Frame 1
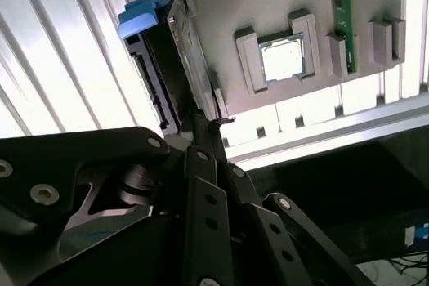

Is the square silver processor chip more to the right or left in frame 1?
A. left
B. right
B.
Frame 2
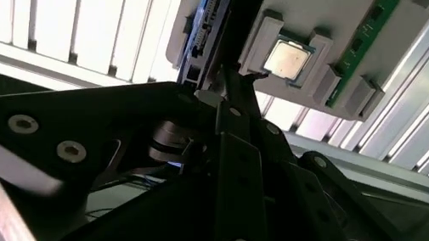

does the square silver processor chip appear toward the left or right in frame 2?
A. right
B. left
A.
